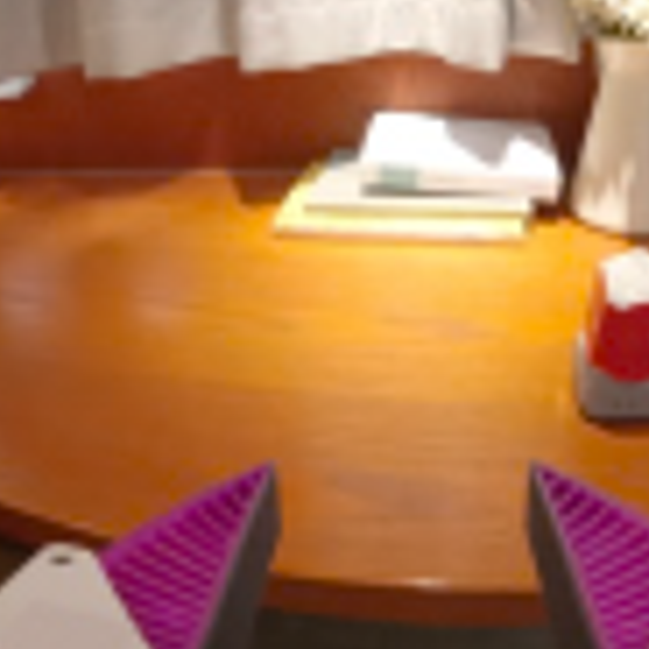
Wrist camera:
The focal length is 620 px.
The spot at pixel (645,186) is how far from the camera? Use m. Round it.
Approx. 0.59 m
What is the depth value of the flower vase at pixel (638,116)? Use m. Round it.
Approx. 0.56 m
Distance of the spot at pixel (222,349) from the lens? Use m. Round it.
Approx. 0.52 m
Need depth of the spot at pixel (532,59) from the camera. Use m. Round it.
Approx. 0.69 m
